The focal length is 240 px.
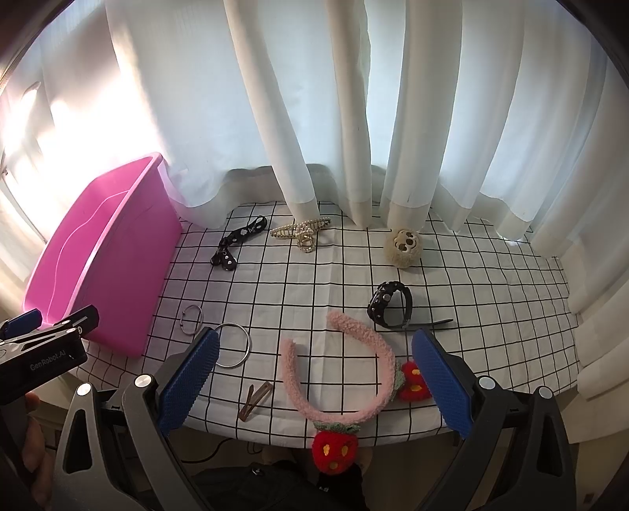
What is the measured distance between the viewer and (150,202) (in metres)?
0.34

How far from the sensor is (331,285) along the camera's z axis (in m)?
0.39

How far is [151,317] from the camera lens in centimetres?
36.1

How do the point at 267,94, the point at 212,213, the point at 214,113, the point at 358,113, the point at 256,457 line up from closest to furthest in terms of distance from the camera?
the point at 267,94 < the point at 358,113 < the point at 214,113 < the point at 212,213 < the point at 256,457

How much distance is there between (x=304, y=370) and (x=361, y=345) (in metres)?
0.09

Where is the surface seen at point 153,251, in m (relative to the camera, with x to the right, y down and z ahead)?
(-0.295, -0.029, 0.365)

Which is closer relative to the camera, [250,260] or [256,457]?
[250,260]

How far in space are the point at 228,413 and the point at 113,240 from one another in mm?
292

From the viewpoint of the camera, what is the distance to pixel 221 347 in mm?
337

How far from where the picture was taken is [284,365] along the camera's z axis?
0.30 metres

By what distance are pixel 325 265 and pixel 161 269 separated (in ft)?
1.03

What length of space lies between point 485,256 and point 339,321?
0.34 meters

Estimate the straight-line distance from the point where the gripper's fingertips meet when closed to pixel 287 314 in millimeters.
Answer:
244

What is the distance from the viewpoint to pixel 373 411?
254 millimetres

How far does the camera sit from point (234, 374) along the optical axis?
1.029ft

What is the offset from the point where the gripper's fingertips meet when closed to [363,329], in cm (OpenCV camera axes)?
(6.4, 4.9, 19.2)

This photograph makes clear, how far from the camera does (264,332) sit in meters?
0.35

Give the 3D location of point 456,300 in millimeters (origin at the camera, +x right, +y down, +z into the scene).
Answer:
(240, 56, 363)

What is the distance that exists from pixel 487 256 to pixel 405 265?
0.682 ft

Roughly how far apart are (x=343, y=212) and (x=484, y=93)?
1.162ft

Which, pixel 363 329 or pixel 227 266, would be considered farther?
pixel 227 266

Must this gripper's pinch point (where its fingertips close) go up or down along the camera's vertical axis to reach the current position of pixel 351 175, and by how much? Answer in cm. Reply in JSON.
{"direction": "up", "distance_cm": 17.9}

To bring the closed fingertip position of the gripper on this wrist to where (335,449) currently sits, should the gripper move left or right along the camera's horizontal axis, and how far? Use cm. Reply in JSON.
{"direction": "right", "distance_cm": 2.1}

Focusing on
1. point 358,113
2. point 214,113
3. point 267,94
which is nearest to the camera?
point 267,94

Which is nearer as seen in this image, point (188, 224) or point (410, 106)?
point (410, 106)

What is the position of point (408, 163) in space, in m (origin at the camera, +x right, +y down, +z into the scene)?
(0.138, -0.156, 0.322)

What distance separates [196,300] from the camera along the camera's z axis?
38.3 centimetres
